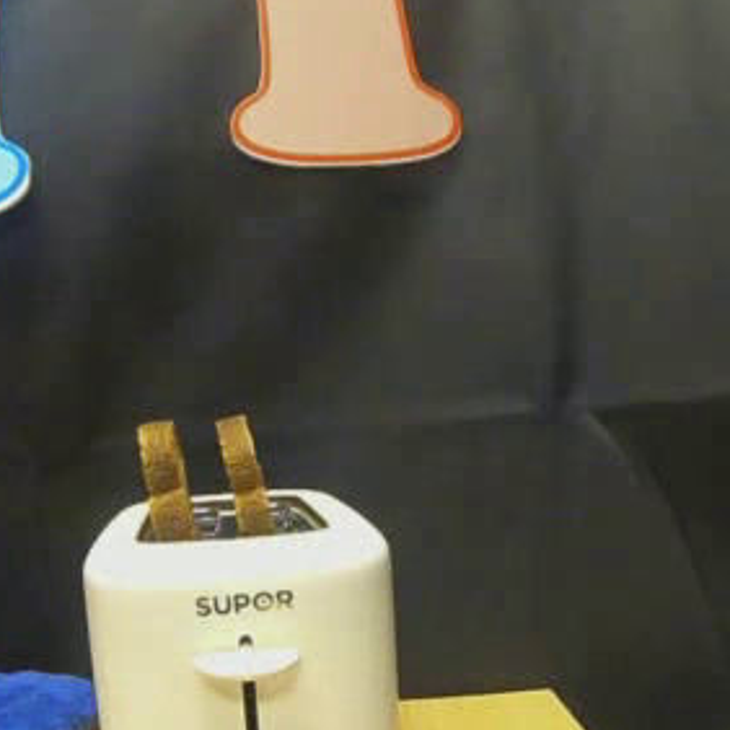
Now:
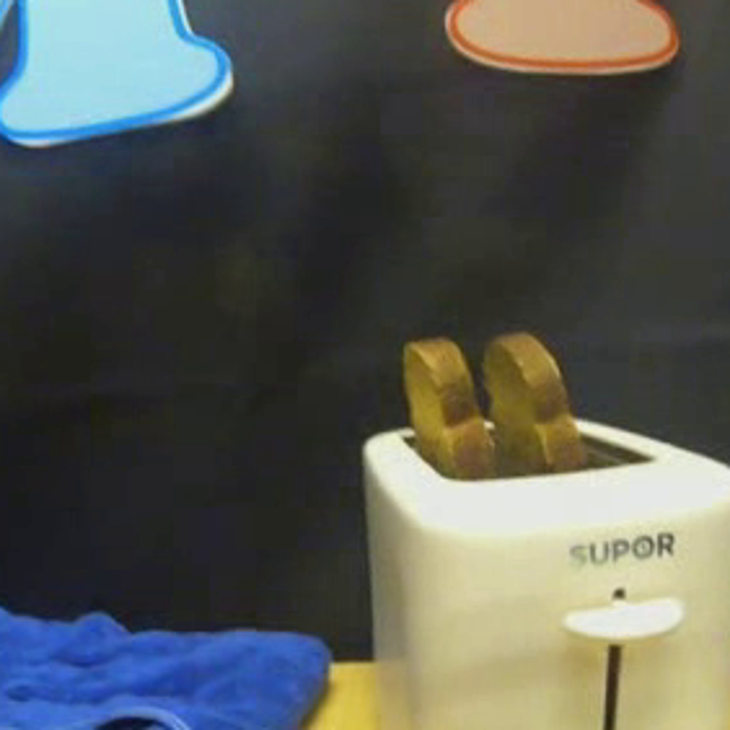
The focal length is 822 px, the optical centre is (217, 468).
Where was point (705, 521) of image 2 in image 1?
[348, 580]
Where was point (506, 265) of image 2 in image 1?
[276, 348]
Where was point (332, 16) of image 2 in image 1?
[136, 112]
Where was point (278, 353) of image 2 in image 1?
[63, 425]
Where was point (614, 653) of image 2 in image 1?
[249, 693]
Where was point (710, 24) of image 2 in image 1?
[500, 106]
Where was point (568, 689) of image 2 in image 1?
[211, 723]
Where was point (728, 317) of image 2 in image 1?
[490, 392]
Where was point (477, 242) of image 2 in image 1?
[246, 326]
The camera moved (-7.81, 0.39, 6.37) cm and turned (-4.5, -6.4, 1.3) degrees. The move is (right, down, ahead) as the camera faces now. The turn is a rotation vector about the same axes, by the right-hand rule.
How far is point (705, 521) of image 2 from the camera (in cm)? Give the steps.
In image 1: (348, 580)
Lens distortion: too large to triangulate
Estimated depth ≈ 22.5 cm
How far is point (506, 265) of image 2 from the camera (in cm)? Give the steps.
In image 1: (276, 348)
Lens distortion: too large to triangulate
Estimated depth ≈ 44.9 cm
